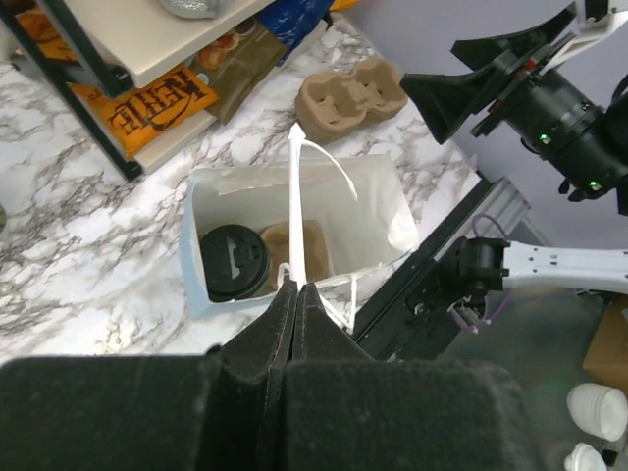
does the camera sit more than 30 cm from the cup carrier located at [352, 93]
yes
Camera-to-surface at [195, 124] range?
60 cm
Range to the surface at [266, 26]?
66 cm
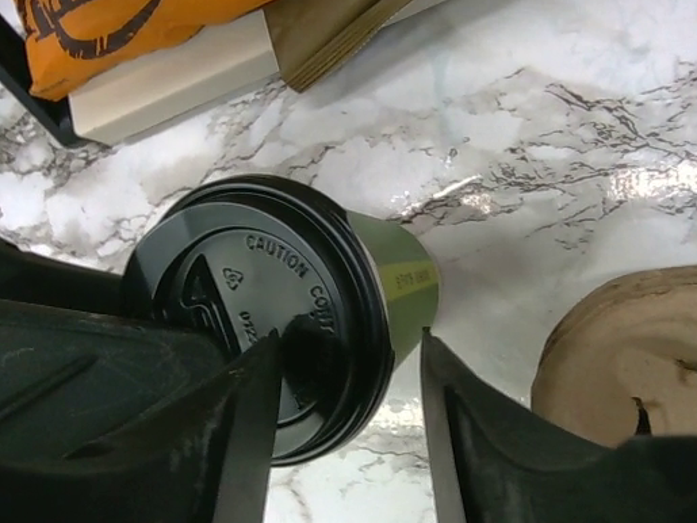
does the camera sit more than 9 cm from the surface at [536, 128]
yes
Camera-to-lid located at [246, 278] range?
15 cm
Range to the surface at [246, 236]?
15 cm
